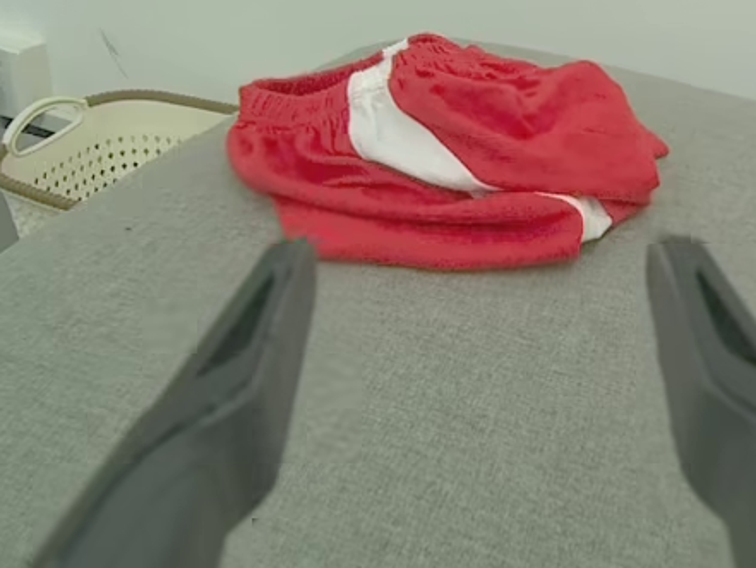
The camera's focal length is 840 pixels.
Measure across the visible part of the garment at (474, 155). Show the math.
True span: about 18.7 cm
Edge pixels: (230, 131), (657, 174)
Span in the image = sqrt((657 - 230)^2 + (174 - 131)^2) = 429 px
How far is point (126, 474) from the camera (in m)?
0.07
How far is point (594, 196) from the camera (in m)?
0.34
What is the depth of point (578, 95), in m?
0.35
